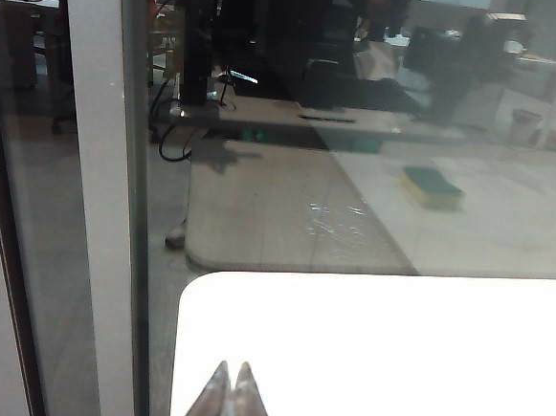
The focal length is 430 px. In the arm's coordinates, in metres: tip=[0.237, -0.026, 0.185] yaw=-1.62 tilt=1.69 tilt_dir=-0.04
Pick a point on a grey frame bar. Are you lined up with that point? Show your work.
Grey frame bar: pixel (100, 204)
Going straight down, the gripper lands: below the picture
Gap right in the picture ≈ -0.132 m
Gap up in the picture ≈ 0.259 m
Picture right, in the arm's axes = (cos(yaw), sin(yaw)) = (cos(-1.62), sin(-1.62)) = (-0.049, -0.999)
Picture up, in the arm's axes = (-sin(yaw), cos(yaw)) = (0.999, -0.049)
Move = gap right × picture right + gap up × picture up = -0.132 × (-0.049, -0.999) + 0.259 × (0.999, -0.049) = (0.265, 0.119) m
Goal = tip + move = (0.237, -0.026) + (0.265, 0.119) = (0.502, 0.093) m
Distance to move = √(0.265² + 0.119²) = 0.290 m
Lined up (within 0.02 m)? 0.290 ≥ 0.02, so no
